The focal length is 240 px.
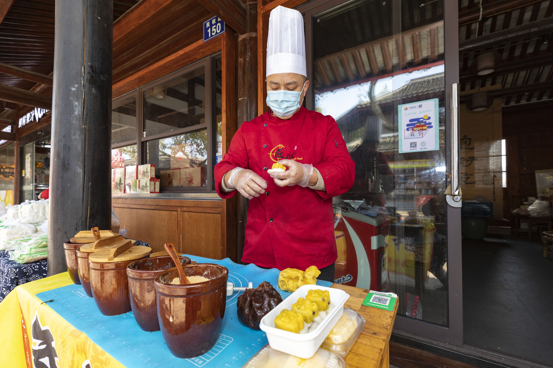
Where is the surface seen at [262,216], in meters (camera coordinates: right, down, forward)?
(-0.08, 0.19, 1.42)

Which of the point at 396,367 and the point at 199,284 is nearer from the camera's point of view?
the point at 199,284

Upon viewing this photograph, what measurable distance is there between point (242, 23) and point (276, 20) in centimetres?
145

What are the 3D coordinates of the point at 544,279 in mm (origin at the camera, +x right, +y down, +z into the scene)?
(3979, 1415, 3613)

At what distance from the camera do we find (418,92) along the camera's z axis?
207 cm

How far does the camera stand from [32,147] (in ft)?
26.8

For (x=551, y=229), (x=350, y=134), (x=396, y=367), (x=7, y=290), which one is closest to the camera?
(x=7, y=290)

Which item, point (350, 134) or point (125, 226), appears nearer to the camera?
point (350, 134)

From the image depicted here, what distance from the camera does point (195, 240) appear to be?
3.38 m

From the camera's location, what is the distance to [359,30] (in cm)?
240

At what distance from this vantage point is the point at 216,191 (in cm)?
259

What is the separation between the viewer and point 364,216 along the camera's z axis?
229 centimetres

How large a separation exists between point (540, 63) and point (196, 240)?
830 cm

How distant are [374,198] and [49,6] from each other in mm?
4767

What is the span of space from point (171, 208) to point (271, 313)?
139 inches

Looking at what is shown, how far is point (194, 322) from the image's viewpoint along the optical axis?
52 centimetres

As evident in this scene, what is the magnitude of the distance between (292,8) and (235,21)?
0.63 metres

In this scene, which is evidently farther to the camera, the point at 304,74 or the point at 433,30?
the point at 433,30

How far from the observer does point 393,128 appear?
7.16ft

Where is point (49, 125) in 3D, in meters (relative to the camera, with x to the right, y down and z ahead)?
(-6.94, -1.78, 7.44)

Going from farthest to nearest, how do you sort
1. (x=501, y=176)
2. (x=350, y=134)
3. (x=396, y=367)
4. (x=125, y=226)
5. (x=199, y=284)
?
1. (x=501, y=176)
2. (x=125, y=226)
3. (x=350, y=134)
4. (x=396, y=367)
5. (x=199, y=284)

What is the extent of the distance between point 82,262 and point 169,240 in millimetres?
3153

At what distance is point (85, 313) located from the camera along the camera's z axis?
0.77 meters
